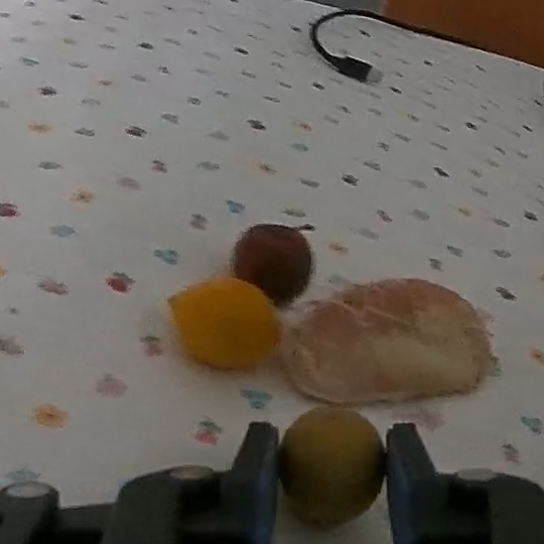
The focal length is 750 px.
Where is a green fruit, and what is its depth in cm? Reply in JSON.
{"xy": [330, 465], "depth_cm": 14.3}
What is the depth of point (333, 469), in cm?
14.3
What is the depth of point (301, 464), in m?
0.144
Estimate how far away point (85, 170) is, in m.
0.249
